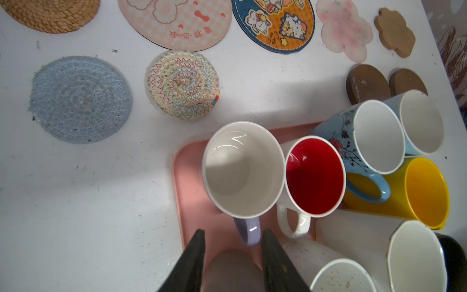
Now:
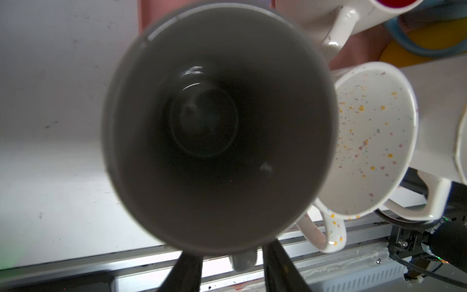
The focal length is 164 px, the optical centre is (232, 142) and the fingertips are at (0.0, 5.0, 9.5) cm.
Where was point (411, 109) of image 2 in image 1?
[364, 275]
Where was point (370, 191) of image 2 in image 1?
out of view
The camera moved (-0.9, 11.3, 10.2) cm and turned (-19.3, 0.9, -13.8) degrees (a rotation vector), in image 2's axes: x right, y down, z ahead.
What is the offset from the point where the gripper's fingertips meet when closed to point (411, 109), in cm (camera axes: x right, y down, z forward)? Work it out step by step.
In image 1: (364, 275)
Lens distortion: small, but non-square pixels can throw off triangulation
Depth by eye: about 10.5 cm
Right of the camera = (x - centre x) * depth / focal length = (411 - 232) * 10.5 / 164 = 11.5 cm
Down from the camera = (y - centre y) * depth / focal length = (109 - 142) * 10.5 / 164 = -2.1 cm
From the fingertips = (right, down, depth) - fingertips = (11.5, -2.1, 10.5) - (0.0, 5.0, 9.5) = (11.5, -7.1, 1.0) cm
Between the fingers? no
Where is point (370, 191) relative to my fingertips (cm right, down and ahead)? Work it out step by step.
In image 1: out of view, so can't triangulate
Depth by eye: about 11.8 cm
Right of the camera: about 9.9 cm
Down from the camera: about 3.3 cm
From the fingertips = (right, down, depth) - fingertips = (9.9, 3.3, 11.8) - (0.0, 5.0, 9.5) = (9.9, -1.7, 2.3) cm
Between the fingers? no
